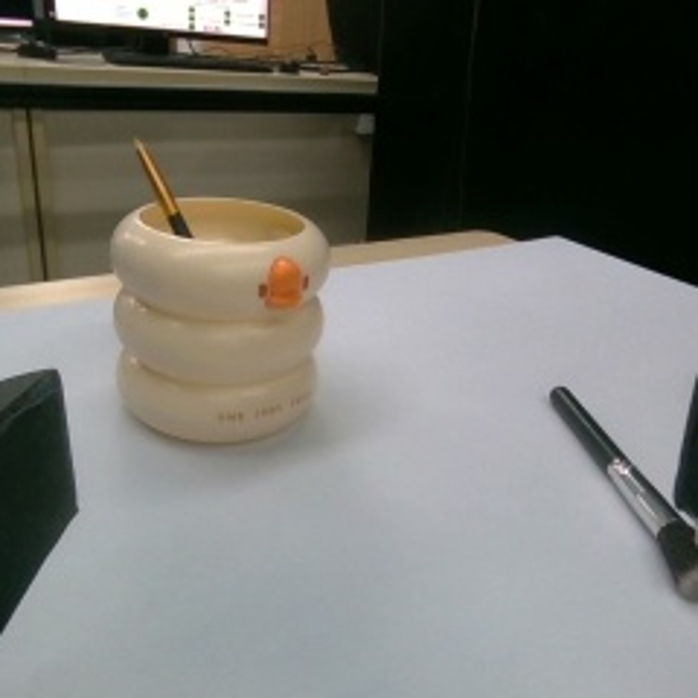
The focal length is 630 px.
What does the cream ringed holder measure across? Measure in m. Tell me briefly.
Answer:
Somewhere near 0.096 metres.
Please give distance of the black makeup brush seen at x=635, y=484 from the cream ringed holder seen at x=222, y=324. Measure in m. Tell me briefly.
Answer:
Estimated: 0.202 metres.
